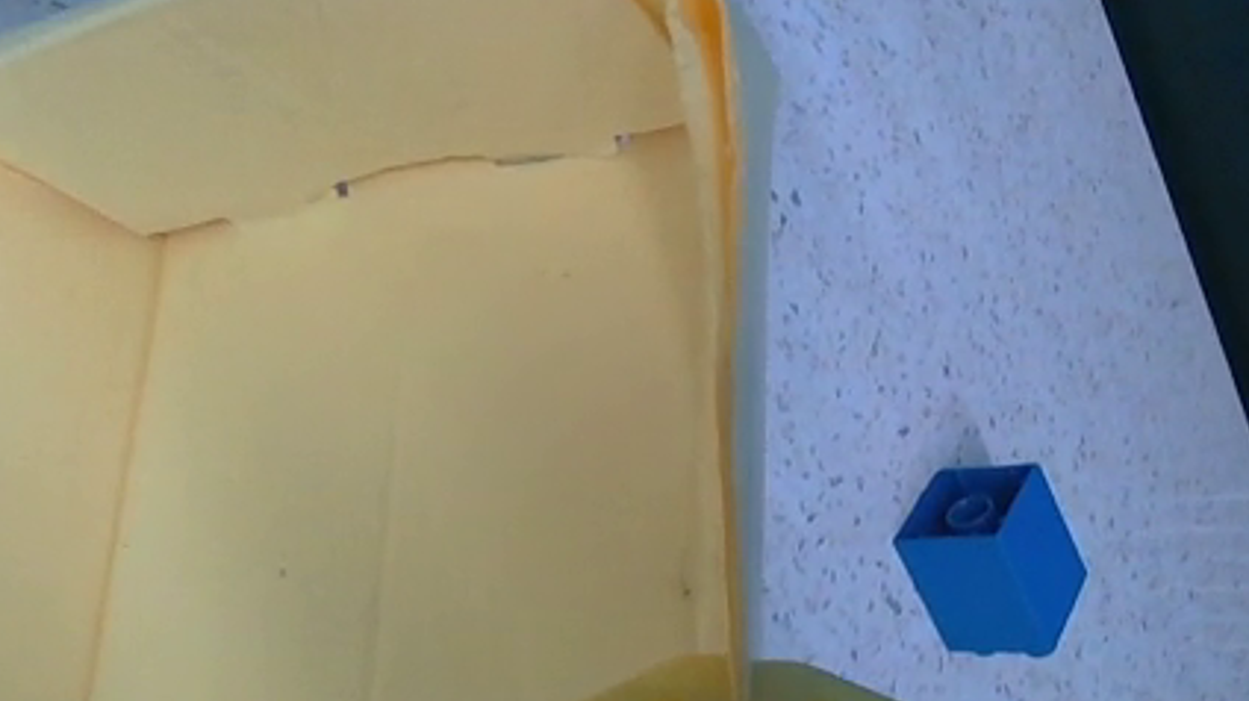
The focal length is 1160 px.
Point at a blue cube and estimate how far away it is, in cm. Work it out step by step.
Pixel: (997, 566)
Endpoints: (948, 470), (1041, 655)
Apparent size = √((1041 - 948)² + (655 - 470)²) = 207 px
True size ≈ 5.4 cm
Distance = focal length · true size / apparent size = 1160 · 5.4 / 207 = 30.3 cm
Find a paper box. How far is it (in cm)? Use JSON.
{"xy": [257, 331], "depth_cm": 15.3}
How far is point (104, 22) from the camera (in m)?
0.122
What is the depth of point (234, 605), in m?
0.146
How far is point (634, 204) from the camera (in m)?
0.133
